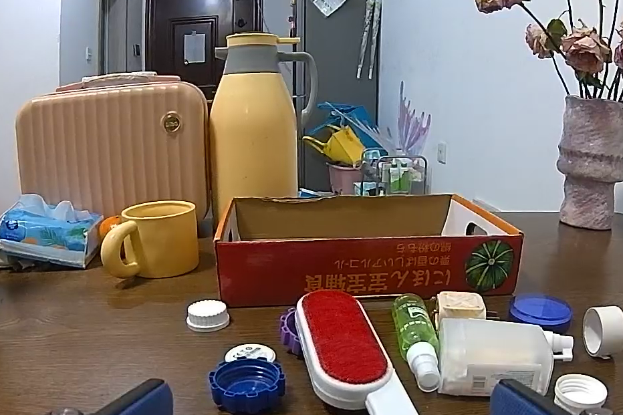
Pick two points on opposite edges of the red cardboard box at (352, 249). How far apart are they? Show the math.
Real span: about 32.4 cm
Edges: (215, 253), (521, 245)
Span in the image = sqrt((521 - 215)^2 + (253 - 245)^2) = 306 px
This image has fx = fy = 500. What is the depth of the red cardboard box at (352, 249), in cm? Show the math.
Distance = focal length * real span / span in the image = 500 * 32.4 / 306 = 52.9 cm
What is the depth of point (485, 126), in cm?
173.9
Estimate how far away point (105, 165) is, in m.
0.684
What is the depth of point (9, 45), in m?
2.321
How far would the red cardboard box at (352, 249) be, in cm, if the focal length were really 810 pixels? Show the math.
Distance = focal length * real span / span in the image = 810 * 32.4 / 306 = 85.8 cm
